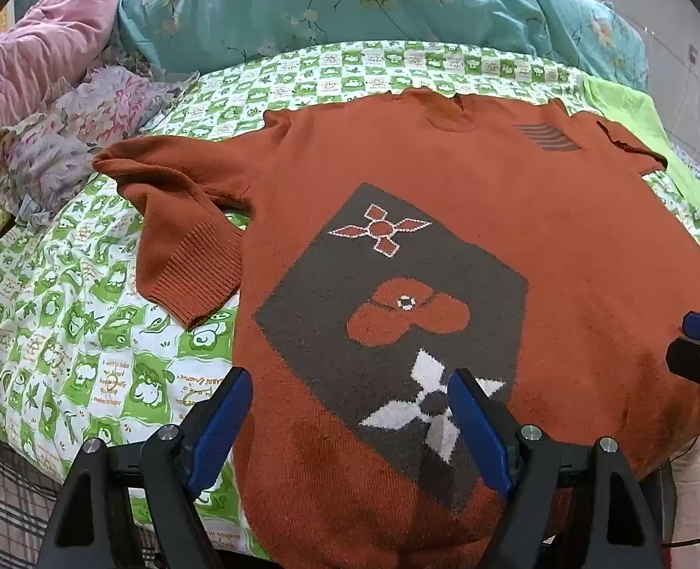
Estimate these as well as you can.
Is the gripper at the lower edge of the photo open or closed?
The gripper is open.
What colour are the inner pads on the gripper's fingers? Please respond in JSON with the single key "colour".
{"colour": "blue"}
Which object, pixel 436,351 or pixel 589,173, has more distance to the camera?
Pixel 589,173.
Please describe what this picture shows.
A rust-orange knitted sweater with a dark panel of flower motifs is laid out on a green and white patterned cloth, with black and blue gripper fingers visible in the foreground.
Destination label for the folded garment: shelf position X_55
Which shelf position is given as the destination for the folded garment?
Shelf position X_55
Distance between pixel 447,223 and the rust-orange knitted sweater seen at 526,198 please
Measure in cm.
Approximately 9.6 centimetres.
is pixel 447,223 further away than 30 centimetres from cam
No
How distant is pixel 110,148 from pixel 518,190, in cm?
Close to 40.0 centimetres.
